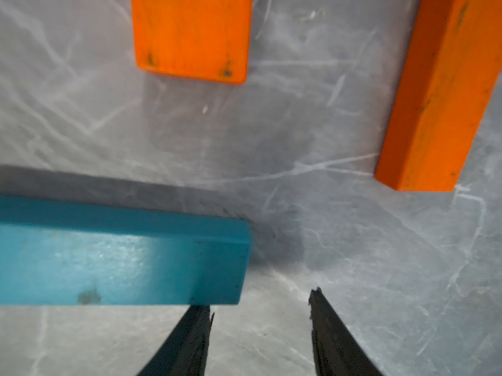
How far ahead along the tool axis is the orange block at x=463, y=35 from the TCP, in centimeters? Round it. 2
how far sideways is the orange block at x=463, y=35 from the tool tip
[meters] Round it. 0.07 right
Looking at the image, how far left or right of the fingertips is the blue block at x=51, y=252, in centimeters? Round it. 6 left
